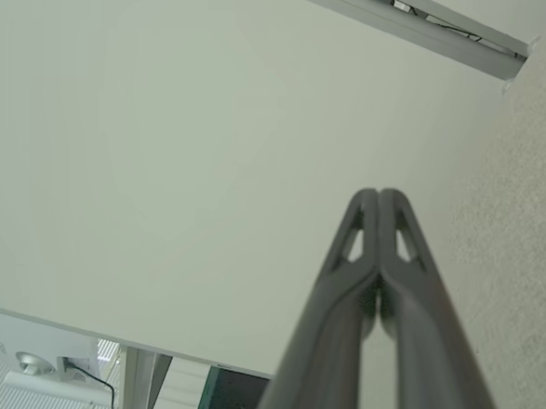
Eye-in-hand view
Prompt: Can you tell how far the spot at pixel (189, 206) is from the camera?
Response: around 94.2 cm

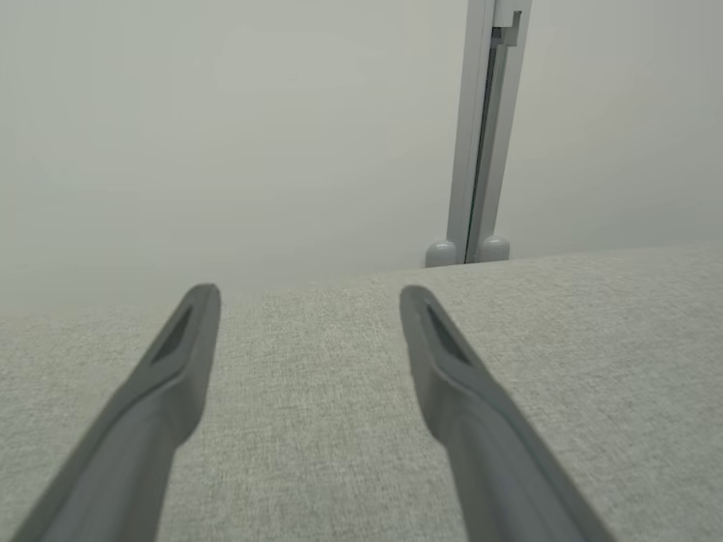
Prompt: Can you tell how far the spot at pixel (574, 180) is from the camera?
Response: around 62.2 cm

